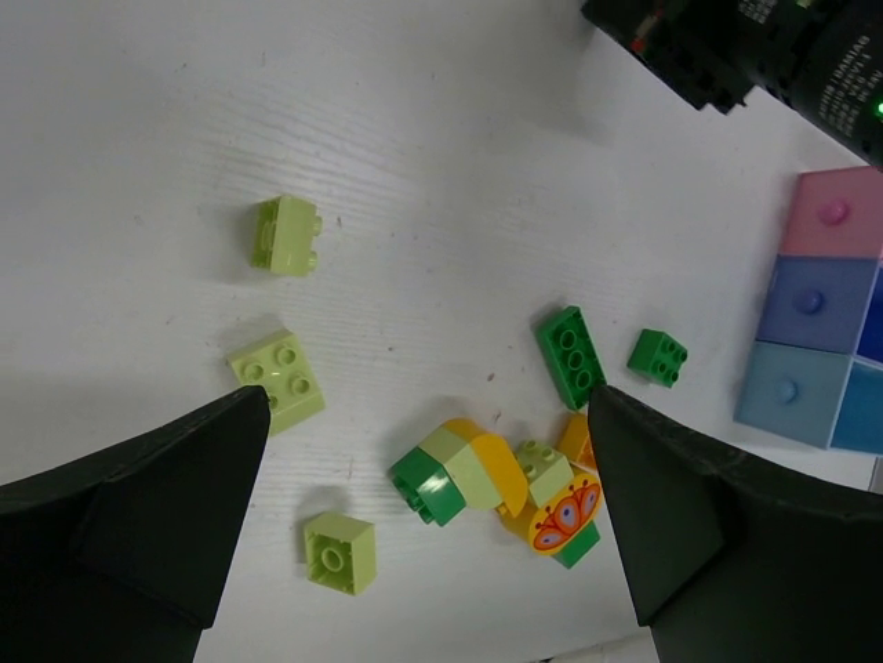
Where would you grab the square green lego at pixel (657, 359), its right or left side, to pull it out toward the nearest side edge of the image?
Right.
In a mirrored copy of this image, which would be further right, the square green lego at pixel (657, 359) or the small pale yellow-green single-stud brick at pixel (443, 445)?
The small pale yellow-green single-stud brick.
